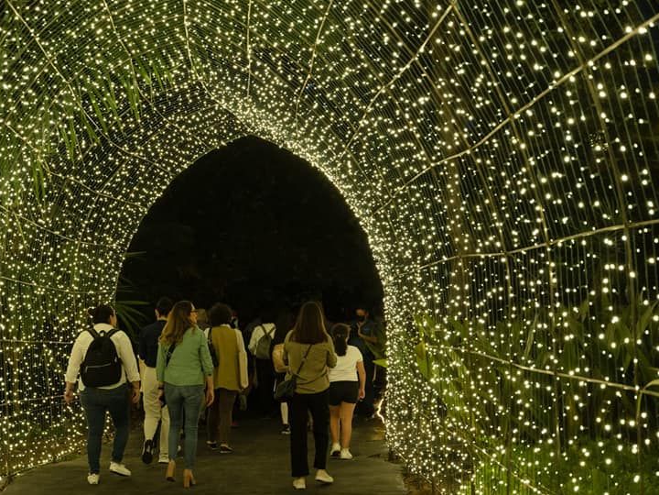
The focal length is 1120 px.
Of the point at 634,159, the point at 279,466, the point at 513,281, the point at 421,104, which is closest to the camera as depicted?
the point at 634,159

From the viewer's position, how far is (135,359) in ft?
33.3

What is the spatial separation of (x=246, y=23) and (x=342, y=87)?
61.4 inches

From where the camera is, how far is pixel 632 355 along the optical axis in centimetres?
412

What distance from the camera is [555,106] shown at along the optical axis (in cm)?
529

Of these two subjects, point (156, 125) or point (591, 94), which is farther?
point (156, 125)

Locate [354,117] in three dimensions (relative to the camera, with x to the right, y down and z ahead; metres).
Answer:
(0.24, -1.24, 10.71)

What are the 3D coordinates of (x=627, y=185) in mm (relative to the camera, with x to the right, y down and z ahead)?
(2293, -476, 8625)

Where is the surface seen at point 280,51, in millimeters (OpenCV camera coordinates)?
(-502, -2004, 11492)

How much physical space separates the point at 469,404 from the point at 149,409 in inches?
181

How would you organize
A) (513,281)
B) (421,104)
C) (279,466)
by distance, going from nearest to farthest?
(513,281) < (421,104) < (279,466)

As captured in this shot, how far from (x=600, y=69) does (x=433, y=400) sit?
4.93 metres

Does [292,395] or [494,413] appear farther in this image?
[292,395]

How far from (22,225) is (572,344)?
720 cm

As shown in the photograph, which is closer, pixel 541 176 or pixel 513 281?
pixel 541 176

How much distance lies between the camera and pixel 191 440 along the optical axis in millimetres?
9797

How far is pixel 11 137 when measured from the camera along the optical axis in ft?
32.1

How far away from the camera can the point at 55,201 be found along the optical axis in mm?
12742

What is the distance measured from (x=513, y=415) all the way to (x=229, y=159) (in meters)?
18.6

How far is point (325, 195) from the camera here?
24.7m

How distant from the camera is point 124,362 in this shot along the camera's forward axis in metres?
10.1

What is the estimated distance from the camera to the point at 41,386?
484 inches

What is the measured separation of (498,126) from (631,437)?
132 inches
